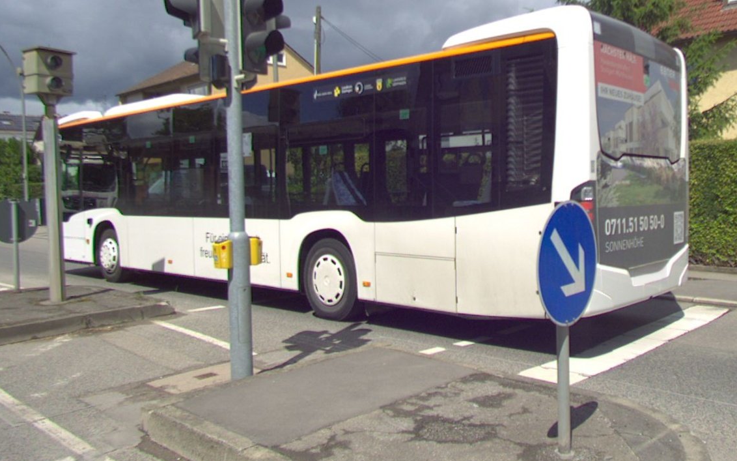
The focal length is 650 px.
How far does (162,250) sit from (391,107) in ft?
16.9

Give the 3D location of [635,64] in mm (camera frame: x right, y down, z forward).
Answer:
(2090, -1257, 4806)

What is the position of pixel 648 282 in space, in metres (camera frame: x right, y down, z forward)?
(2.22, 0.40, 4.94)

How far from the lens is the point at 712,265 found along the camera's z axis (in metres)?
6.00

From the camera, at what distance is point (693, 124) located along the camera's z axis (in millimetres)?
5628

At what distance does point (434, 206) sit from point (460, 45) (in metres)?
1.98

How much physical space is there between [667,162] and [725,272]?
1854 mm

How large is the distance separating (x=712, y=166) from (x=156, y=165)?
914 cm

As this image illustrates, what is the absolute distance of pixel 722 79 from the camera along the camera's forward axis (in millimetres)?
6304

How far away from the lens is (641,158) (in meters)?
4.88

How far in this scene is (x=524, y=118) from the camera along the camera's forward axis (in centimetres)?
824

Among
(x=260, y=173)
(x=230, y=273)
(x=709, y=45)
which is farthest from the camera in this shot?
(x=260, y=173)

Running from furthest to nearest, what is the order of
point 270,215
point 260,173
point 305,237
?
point 260,173
point 270,215
point 305,237

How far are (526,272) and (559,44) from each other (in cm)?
196

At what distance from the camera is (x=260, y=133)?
998 cm

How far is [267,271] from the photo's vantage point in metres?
8.47

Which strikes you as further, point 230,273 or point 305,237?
point 230,273

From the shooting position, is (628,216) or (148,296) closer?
(628,216)

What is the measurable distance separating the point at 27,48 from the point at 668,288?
7.87 m

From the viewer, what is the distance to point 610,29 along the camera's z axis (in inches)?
194

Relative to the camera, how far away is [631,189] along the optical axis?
4.87 meters

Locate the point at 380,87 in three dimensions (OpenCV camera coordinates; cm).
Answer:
(13, -146, 680)

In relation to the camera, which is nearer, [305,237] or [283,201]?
[305,237]
